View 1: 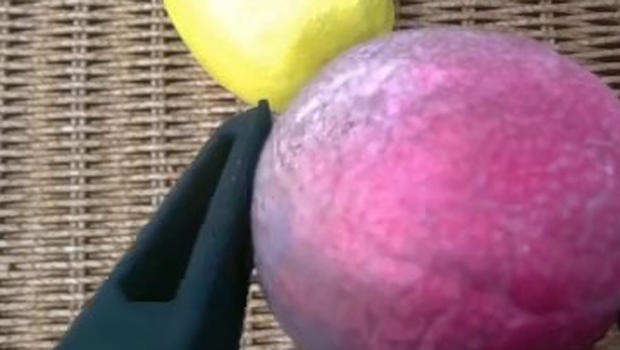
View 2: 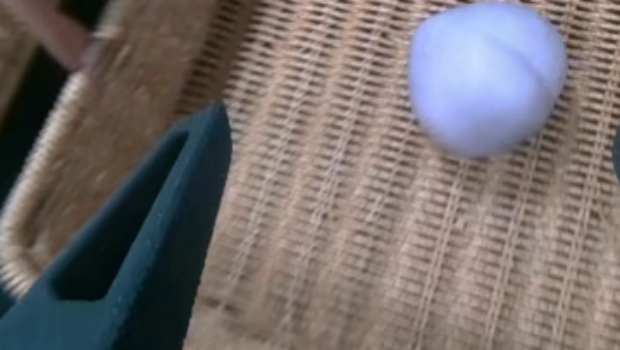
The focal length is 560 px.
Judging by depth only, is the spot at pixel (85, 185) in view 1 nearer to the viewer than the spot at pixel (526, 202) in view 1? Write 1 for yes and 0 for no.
0

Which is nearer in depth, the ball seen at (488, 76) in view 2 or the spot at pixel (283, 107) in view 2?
ball seen at (488, 76) in view 2

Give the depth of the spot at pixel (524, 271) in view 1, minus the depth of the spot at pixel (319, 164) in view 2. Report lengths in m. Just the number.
-0.196

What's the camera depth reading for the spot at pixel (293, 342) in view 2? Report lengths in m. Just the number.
0.249

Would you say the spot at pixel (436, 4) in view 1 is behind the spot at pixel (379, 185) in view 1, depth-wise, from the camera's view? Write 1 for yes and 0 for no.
1

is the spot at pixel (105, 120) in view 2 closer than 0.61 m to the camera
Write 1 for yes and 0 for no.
1

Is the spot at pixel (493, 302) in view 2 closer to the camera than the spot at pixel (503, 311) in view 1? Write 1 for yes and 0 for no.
0

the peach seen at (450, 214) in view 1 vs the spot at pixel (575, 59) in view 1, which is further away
spot at pixel (575, 59) in view 1

